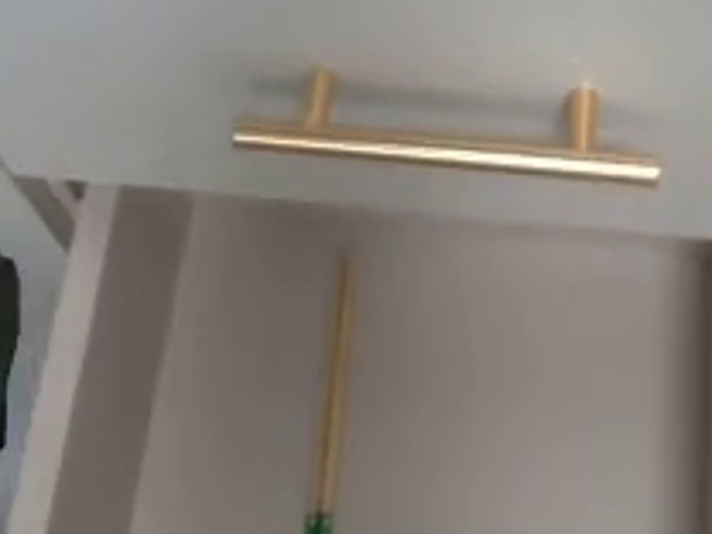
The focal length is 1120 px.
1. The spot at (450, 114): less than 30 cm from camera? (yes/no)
no
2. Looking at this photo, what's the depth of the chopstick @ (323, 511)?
63.4 cm
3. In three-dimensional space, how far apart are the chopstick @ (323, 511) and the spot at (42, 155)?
25.6 cm
